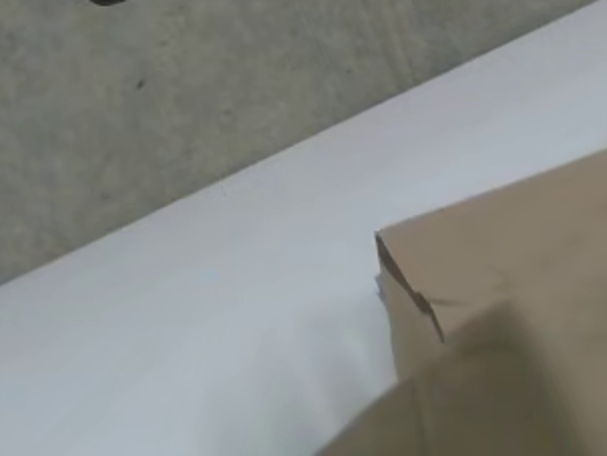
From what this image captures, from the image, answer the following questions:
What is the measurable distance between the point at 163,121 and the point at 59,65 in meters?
0.089

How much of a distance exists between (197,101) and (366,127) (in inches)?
5.53

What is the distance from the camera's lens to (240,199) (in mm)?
603

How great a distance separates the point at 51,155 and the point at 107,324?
0.687 ft

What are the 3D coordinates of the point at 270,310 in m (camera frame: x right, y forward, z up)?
(-0.016, 0.416, -0.042)

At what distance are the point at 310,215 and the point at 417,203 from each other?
0.083 m

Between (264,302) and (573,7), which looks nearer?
(264,302)

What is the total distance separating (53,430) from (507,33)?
1.652 feet

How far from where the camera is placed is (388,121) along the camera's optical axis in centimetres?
62.8

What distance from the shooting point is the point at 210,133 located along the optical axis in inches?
26.36

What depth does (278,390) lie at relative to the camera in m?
0.348

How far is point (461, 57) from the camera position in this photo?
694mm

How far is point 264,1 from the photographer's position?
64.5 centimetres

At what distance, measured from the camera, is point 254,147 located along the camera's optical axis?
0.681m

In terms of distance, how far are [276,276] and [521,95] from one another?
9.04 inches

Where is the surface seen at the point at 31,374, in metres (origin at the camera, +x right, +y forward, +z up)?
(-0.151, 0.473, -0.081)

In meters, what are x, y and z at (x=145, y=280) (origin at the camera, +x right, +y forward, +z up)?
(-0.100, 0.531, -0.033)

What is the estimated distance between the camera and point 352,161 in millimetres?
577

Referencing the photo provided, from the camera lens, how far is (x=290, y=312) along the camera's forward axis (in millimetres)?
407
